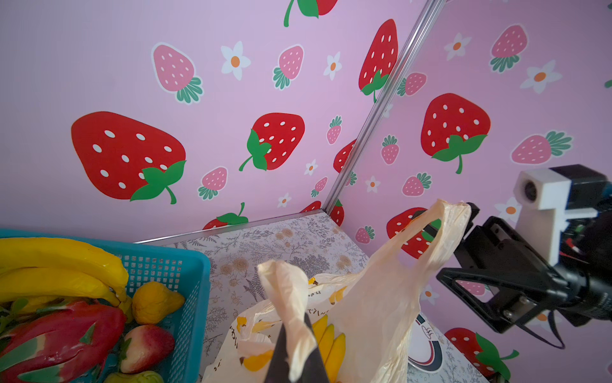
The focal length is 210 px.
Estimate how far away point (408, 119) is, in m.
0.723
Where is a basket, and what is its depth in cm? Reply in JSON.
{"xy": [177, 267], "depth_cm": 41.1}
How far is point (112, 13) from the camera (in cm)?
30.2
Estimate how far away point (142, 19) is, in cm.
32.3
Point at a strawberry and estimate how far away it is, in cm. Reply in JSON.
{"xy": [120, 146], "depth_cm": 39.6}
